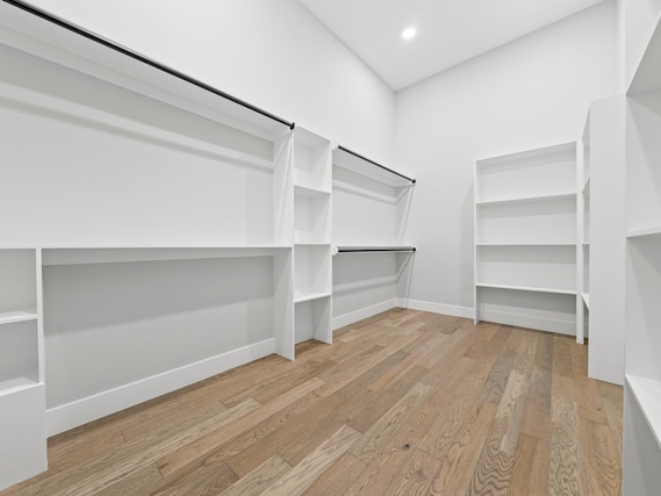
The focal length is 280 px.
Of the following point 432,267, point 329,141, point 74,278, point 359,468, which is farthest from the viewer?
point 432,267

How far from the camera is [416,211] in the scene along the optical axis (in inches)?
143

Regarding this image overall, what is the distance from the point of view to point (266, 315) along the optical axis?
2150mm

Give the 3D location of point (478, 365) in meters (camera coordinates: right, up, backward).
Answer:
(1.05, -0.84, -2.02)

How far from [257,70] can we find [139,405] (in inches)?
92.8

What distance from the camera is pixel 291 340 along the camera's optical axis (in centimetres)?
205

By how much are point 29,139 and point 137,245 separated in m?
0.63

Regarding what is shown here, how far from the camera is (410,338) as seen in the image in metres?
2.56

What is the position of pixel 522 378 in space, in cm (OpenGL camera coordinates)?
(124, -85, -184)

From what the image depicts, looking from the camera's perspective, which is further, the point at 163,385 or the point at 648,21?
the point at 163,385

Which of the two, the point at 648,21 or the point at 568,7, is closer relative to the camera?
the point at 648,21

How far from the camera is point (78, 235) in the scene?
1302mm

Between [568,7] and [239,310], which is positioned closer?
[239,310]

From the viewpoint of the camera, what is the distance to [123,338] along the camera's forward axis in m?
1.45

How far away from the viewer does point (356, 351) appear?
2261mm

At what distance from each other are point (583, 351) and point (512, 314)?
73 centimetres

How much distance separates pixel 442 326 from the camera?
9.55ft

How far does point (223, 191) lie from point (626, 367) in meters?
2.04

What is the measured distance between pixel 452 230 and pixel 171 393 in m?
3.14

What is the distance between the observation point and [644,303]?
79 cm

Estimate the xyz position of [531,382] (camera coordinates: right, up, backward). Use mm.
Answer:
(1258, -848, -1776)

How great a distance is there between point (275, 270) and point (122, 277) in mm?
1002

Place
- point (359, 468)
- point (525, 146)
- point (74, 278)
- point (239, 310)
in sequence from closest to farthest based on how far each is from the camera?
point (359, 468), point (74, 278), point (239, 310), point (525, 146)
